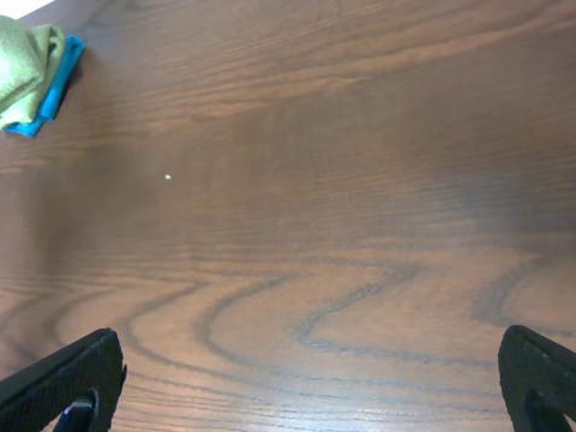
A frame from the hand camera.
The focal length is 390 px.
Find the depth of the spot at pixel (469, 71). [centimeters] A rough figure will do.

32 cm.

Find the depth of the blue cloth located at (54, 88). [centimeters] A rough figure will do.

57 cm.

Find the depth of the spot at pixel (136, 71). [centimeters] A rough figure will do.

52 cm.

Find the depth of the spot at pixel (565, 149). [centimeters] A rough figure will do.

27 cm.

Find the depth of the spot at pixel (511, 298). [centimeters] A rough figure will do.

25 cm.

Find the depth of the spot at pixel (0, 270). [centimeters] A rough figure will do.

52 cm.

